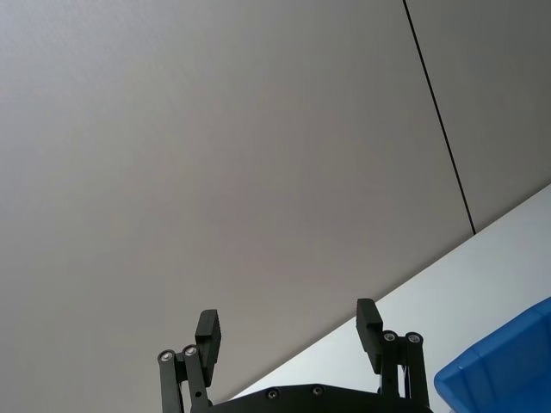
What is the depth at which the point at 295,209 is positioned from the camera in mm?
456

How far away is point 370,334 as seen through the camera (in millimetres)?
156

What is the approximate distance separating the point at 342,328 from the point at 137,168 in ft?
1.179

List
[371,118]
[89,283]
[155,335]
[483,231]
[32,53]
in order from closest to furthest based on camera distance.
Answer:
[32,53] → [89,283] → [155,335] → [371,118] → [483,231]

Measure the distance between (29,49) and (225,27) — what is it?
20.0 cm

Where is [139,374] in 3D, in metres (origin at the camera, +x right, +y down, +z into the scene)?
(-0.176, 0.223, 0.433)

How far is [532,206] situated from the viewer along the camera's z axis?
55.6cm

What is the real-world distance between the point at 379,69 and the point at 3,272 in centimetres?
51.1

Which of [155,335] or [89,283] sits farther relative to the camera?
[155,335]

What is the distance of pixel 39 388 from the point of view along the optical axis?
15.67 inches

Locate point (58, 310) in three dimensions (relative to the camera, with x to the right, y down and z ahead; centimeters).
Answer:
(-25.2, 12.6, 38.9)

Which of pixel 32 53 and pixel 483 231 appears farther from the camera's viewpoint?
pixel 483 231

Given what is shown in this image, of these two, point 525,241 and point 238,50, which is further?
point 525,241

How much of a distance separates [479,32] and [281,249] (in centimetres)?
42.4

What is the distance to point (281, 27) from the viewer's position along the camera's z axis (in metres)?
0.406

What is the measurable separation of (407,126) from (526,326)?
0.285 metres

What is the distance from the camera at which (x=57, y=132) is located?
14.02 inches

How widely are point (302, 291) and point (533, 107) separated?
475 mm

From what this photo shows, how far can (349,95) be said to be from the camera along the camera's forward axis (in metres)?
0.448

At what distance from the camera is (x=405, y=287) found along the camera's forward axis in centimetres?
51.9

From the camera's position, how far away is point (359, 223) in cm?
49.0

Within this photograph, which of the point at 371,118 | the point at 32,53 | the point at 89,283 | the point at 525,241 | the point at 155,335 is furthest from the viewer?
the point at 525,241

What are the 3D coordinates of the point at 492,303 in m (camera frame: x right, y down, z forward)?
(0.278, 0.131, 0.432)
